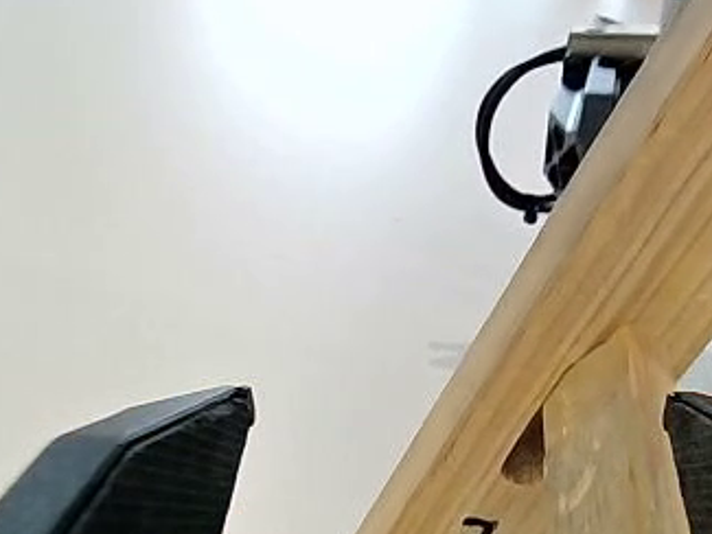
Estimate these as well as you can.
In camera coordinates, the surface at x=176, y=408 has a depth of 0.09 m.
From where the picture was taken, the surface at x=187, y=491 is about 0.08 m away.
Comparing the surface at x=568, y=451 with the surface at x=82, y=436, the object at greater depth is the surface at x=568, y=451.
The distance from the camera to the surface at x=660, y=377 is 0.13 m.
